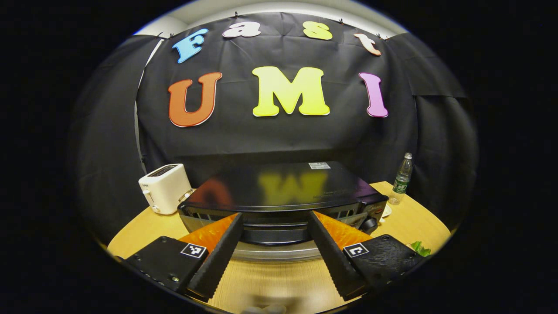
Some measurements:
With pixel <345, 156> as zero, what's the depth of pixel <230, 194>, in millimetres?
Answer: around -359 mm
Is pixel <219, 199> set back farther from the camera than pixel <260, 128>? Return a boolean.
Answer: false
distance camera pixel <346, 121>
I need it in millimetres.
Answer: around 517 mm
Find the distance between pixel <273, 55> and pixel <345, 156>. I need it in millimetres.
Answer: around 609 mm
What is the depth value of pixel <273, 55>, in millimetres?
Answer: around 452 mm
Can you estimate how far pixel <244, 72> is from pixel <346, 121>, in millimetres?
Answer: around 497 mm
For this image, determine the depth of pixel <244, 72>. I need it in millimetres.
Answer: around 467 mm
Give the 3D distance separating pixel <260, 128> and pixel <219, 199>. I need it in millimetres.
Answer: around 394 mm
